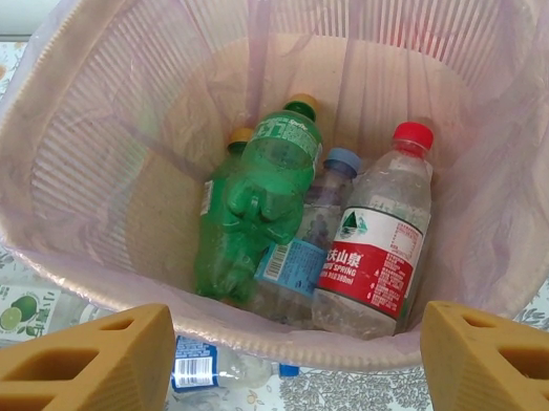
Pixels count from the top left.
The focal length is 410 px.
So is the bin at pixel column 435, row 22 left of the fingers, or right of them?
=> right
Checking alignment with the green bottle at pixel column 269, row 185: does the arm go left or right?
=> left
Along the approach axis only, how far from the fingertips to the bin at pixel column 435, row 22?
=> around 23.4 centimeters
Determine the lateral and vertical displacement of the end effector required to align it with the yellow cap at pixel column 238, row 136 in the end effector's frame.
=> 5.6 centimeters left, 7.6 centimeters down
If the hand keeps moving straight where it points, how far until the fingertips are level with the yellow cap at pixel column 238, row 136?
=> around 31.2 centimeters
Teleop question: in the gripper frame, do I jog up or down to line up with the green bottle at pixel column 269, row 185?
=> down
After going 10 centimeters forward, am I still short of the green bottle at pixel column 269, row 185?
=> yes
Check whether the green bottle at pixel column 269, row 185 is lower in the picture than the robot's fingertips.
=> no
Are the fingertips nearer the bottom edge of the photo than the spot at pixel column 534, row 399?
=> no
